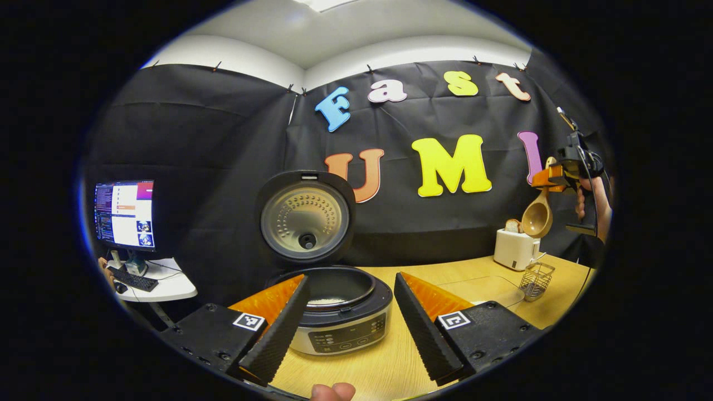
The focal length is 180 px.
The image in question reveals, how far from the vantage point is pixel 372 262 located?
77.0 cm

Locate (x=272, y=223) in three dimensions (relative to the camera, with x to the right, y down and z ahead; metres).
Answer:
(-0.164, 0.047, 0.322)

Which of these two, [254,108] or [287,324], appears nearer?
[287,324]

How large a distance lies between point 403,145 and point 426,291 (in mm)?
757

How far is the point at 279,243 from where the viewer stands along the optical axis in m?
0.337

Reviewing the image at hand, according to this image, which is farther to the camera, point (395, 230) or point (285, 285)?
point (395, 230)

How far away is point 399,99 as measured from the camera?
75.9 cm

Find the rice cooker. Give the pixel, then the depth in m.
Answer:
(340, 312), 0.191 m

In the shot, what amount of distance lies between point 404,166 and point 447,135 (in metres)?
0.260

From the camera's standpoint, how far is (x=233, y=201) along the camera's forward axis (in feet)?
2.437

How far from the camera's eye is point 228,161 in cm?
72.5

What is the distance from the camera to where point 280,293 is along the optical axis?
0.106 meters

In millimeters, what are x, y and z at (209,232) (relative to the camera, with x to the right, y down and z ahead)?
(-700, 166, 631)

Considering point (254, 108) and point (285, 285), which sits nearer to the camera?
point (285, 285)

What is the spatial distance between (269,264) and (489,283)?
1018 millimetres

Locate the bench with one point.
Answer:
(390, 367)

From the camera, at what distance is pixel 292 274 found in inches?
12.46

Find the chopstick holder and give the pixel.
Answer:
(535,280)

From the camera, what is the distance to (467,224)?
62.1 cm

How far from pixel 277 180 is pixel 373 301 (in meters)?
0.275
